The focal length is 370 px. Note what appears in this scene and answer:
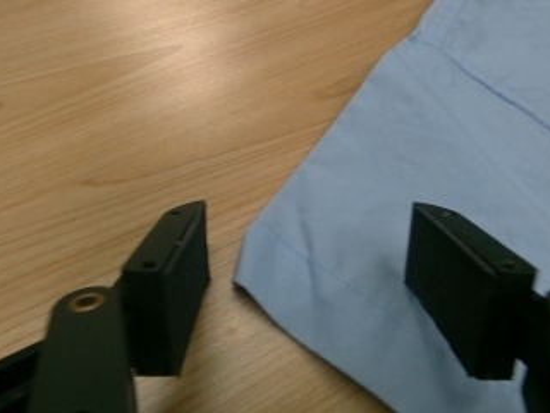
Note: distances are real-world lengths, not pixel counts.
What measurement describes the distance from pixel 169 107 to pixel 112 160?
30mm

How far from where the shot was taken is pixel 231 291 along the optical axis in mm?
104

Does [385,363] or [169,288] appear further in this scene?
[385,363]

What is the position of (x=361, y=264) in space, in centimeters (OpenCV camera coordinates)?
(2.5, 1.7, 10.8)

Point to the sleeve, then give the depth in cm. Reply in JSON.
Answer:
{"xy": [459, 155], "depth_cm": 13.0}

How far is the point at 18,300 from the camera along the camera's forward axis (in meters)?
0.100

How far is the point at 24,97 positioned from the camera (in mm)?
139

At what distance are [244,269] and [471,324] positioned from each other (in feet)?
0.189

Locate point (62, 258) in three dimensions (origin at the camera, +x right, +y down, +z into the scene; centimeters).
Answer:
(-6.1, 1.5, 10.7)

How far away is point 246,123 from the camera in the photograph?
0.451 ft

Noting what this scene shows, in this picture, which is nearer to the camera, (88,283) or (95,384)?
(95,384)

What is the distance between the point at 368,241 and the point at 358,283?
15mm

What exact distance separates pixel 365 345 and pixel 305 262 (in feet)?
0.089

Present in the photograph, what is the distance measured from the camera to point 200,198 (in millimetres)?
120

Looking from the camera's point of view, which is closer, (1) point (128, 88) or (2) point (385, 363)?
(2) point (385, 363)

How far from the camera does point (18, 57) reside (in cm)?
15.0

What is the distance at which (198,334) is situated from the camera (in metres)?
0.098

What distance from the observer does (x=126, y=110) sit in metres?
0.138
